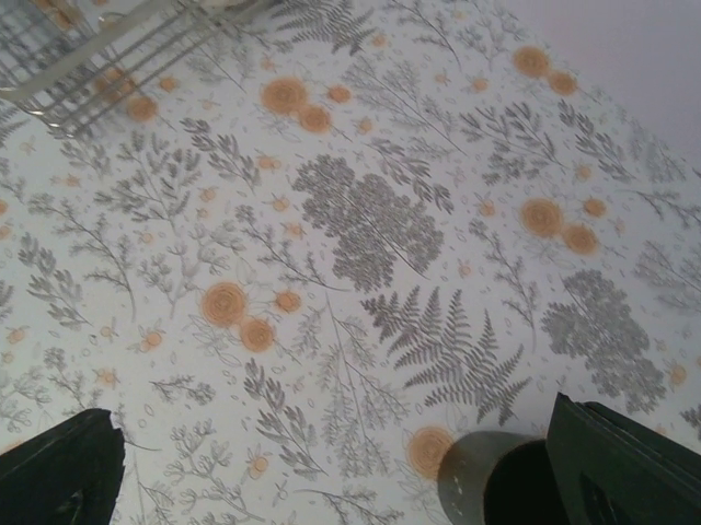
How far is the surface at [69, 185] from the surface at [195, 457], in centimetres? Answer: Somewhere around 27.7 cm.
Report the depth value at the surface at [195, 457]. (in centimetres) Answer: The camera is 37.1 cm from the surface at [195, 457].
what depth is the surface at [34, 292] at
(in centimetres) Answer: Around 40.2 cm.
